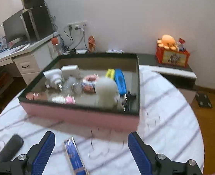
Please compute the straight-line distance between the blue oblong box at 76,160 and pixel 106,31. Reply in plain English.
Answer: Straight-line distance, the blue oblong box at 76,160 to pixel 106,31: 1269 mm.
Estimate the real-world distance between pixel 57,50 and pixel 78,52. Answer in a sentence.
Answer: Taking depth into account, pixel 57,50 and pixel 78,52 are 262 mm apart.
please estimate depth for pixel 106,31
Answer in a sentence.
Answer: Pixel 106,31 is at a depth of 1202 mm.
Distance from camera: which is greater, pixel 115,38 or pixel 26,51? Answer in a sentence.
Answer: Of pixel 115,38 and pixel 26,51, the one with the larger depth is pixel 115,38.
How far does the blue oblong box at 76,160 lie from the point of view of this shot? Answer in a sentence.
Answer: Seen from the camera, the blue oblong box at 76,160 lies at a depth of 161 mm.
